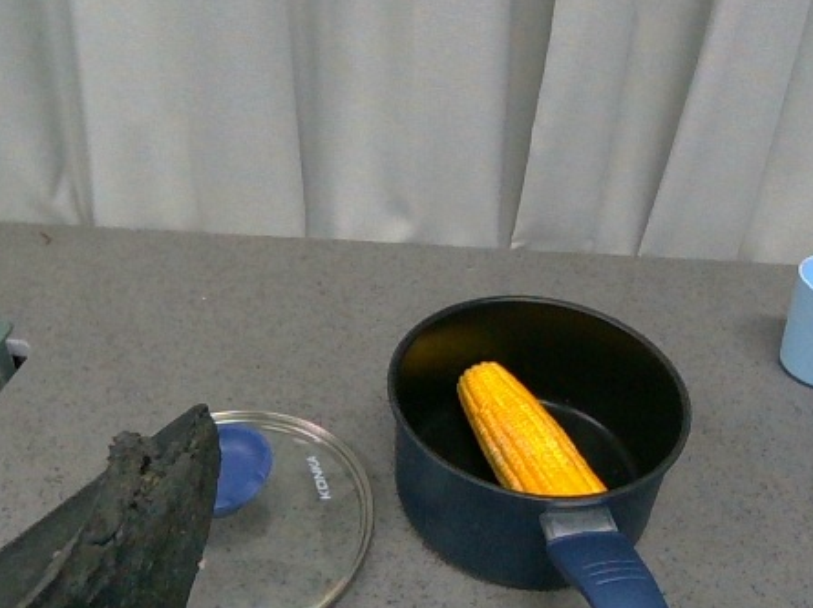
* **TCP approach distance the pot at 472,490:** 7.1 inches
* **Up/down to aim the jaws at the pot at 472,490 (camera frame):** Down
